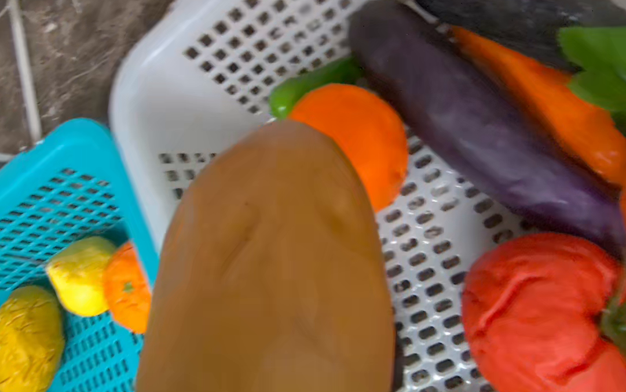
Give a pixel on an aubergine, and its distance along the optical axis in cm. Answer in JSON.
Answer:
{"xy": [478, 124], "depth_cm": 20.2}

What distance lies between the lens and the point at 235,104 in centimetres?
25.1

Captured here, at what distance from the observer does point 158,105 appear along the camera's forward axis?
0.204 meters

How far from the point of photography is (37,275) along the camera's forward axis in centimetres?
30.9

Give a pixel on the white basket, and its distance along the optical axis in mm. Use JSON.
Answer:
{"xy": [142, 87], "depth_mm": 194}

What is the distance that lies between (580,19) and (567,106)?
4.1 centimetres

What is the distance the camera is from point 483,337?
0.190 metres

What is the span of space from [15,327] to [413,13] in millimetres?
348

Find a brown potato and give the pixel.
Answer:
(267, 304)

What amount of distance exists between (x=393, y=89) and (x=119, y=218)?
0.736 feet

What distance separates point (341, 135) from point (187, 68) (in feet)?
0.304

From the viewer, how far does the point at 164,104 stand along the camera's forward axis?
207 mm

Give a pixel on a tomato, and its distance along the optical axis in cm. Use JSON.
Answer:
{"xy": [556, 329], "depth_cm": 17.1}

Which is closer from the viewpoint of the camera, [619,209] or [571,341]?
[571,341]

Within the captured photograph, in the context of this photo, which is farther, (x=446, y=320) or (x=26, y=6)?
(x=26, y=6)

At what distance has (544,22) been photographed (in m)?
0.186

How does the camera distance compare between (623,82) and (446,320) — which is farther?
(446,320)

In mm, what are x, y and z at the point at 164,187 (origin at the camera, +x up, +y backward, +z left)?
(4, -191, 77)

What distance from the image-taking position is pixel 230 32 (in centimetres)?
20.5

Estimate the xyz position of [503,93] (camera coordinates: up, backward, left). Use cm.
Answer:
(4.9, -21.0, -9.4)

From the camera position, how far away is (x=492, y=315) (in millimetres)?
188
